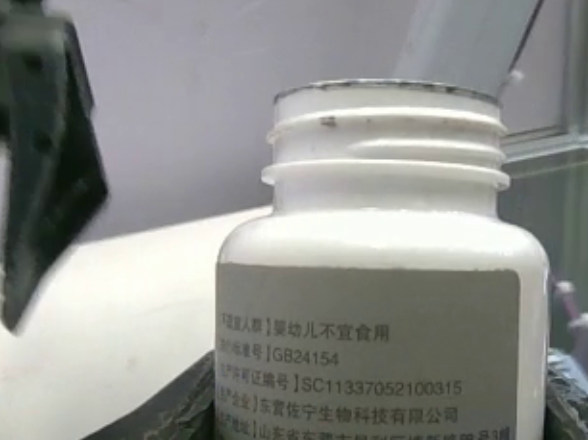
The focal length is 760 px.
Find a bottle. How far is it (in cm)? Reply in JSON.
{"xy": [385, 308], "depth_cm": 9.4}
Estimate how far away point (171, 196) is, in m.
0.762
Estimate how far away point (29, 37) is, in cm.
27.0
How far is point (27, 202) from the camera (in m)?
0.297
